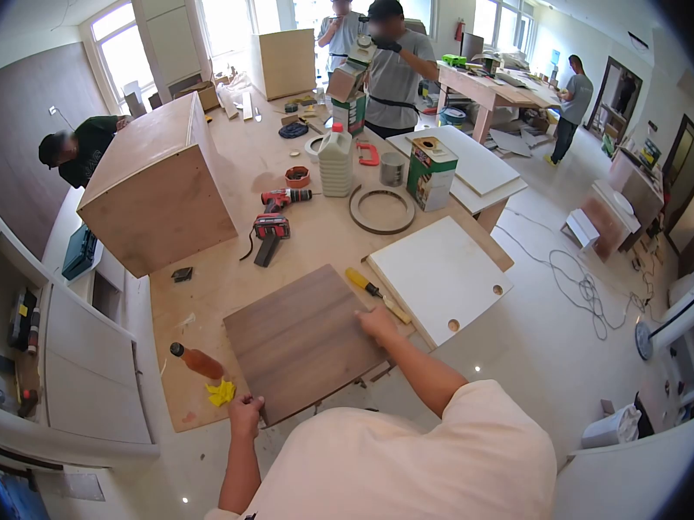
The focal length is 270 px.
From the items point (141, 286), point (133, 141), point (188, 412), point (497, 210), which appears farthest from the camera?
point (141, 286)

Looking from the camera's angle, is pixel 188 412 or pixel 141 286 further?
pixel 141 286

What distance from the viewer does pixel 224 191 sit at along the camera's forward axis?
104.1 cm

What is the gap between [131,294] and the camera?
1.619 metres

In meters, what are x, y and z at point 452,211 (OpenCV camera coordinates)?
(0.398, -0.184, 0.945)

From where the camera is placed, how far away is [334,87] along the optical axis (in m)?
0.987

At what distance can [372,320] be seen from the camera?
1.908 feet

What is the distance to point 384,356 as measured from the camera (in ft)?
2.008

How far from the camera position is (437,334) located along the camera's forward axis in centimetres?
67.8

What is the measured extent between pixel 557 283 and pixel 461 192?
1.301 m

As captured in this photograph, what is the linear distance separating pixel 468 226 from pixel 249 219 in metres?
0.810

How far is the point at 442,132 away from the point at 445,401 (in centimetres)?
155.4

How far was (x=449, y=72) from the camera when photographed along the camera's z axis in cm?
221.7

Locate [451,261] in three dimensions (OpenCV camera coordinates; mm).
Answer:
(323, 5, 784)

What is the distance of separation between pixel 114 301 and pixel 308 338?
1.841 meters

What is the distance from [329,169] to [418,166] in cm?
31.3

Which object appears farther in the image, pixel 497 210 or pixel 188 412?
pixel 497 210

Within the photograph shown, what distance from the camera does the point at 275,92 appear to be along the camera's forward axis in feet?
5.058

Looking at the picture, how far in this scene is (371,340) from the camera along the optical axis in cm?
61.6

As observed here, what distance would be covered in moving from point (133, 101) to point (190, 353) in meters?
3.475

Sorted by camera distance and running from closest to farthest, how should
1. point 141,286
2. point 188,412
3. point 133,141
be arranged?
point 188,412, point 133,141, point 141,286

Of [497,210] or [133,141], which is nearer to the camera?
[133,141]

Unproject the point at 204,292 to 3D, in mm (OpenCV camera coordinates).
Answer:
(-460, 105, 776)
